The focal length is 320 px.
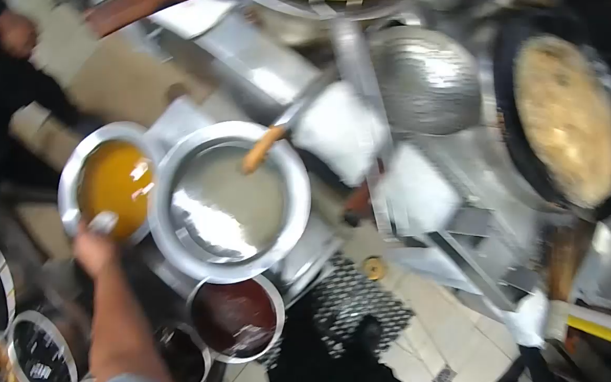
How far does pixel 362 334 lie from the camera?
3.814 feet

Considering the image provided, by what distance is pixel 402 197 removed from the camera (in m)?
0.528

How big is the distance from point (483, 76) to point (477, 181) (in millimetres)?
215

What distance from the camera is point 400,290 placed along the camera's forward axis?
4.185 ft

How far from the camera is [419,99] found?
0.567m

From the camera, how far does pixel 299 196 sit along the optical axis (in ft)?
1.872

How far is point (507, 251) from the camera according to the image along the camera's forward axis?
0.519 meters

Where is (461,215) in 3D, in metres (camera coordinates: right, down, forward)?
(0.248, 0.033, 0.471)

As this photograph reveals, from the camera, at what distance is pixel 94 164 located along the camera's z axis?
0.637 m

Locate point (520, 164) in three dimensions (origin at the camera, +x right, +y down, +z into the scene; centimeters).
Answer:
(39.9, -6.7, 50.9)

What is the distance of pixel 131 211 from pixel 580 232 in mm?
1063

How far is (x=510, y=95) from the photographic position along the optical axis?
0.479m

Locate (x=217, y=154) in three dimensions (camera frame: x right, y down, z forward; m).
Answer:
(-0.188, -0.081, 0.668)

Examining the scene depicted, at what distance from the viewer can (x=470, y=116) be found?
541mm
